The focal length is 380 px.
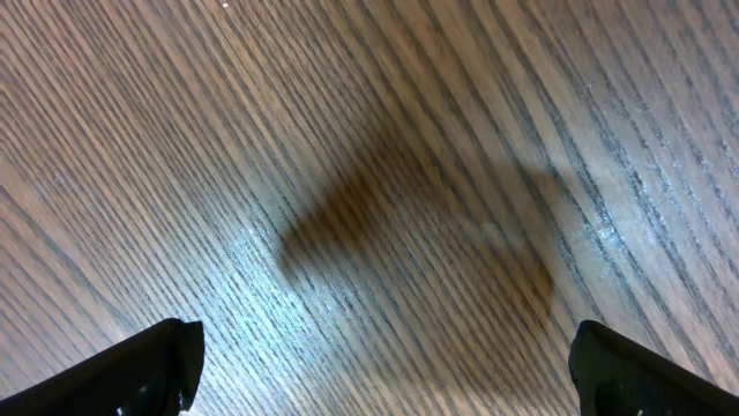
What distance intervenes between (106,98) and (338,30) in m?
0.08

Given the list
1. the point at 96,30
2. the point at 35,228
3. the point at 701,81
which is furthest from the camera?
the point at 35,228

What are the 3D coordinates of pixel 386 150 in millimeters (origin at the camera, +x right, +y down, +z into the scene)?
(4, -17, 108)

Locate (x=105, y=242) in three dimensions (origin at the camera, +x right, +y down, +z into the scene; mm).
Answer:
(-93, 12, 131)

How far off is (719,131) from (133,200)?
0.17m

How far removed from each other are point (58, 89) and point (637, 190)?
17.8cm

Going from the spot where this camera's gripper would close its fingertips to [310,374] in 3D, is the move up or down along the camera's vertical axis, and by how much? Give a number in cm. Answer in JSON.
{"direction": "down", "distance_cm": 2.4}

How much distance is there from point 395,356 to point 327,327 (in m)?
0.02

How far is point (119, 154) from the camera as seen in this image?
4.82 inches

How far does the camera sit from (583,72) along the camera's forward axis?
0.312 feet

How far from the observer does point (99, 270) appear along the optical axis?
0.13 metres

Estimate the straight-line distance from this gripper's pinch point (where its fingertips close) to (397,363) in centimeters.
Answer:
3.4

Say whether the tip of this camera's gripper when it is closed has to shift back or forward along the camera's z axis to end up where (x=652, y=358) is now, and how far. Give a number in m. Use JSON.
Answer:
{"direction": "back", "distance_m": 0.023}

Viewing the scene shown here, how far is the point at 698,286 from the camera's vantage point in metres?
0.10

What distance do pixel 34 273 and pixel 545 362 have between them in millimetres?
184

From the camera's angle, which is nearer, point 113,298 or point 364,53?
point 364,53

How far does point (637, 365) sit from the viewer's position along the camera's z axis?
0.07 meters

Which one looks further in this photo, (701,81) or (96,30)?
(96,30)

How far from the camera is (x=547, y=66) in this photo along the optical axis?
3.78 inches

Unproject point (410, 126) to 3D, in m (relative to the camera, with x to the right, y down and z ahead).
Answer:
(0.011, -0.023, 0.105)

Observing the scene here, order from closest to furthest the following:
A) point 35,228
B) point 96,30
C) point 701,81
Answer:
point 701,81, point 96,30, point 35,228

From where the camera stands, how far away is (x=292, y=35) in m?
0.10

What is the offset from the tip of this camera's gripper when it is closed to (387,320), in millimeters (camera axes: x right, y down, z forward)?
(6, 2, 25)

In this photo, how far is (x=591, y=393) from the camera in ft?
0.28

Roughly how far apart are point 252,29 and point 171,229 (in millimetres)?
69

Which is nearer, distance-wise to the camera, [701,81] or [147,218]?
[701,81]

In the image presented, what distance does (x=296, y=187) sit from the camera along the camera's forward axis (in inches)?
4.51
